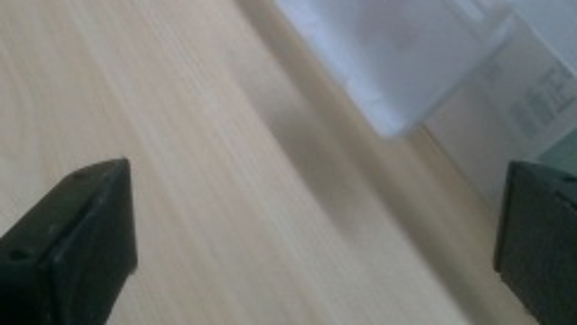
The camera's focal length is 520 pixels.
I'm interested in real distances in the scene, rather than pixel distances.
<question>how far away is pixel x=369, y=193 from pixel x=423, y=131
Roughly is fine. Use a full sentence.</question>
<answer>The real-world distance between pixel x=423, y=131 and pixel x=369, y=193 is approximately 4 centimeters.</answer>
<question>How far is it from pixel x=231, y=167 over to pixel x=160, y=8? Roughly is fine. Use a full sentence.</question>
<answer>The distance of pixel x=231, y=167 from pixel x=160, y=8 is about 8 centimeters.</answer>
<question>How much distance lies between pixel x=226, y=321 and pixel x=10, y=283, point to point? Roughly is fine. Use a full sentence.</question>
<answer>Going straight from pixel x=226, y=321 to pixel x=10, y=283 covers 13 centimeters.</answer>
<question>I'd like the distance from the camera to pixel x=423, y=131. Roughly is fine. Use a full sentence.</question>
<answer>From where the picture was taken, pixel x=423, y=131 is about 22 centimeters away.</answer>
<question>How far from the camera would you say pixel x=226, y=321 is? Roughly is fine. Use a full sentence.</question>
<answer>Seen from the camera, pixel x=226, y=321 lies at a depth of 19 centimeters.</answer>
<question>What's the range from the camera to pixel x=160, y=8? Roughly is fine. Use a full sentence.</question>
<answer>The photo places pixel x=160, y=8 at a depth of 23 centimeters.</answer>
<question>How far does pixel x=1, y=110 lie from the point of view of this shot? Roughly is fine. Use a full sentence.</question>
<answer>The distance between the camera and pixel x=1, y=110 comes out to 22 centimeters.</answer>
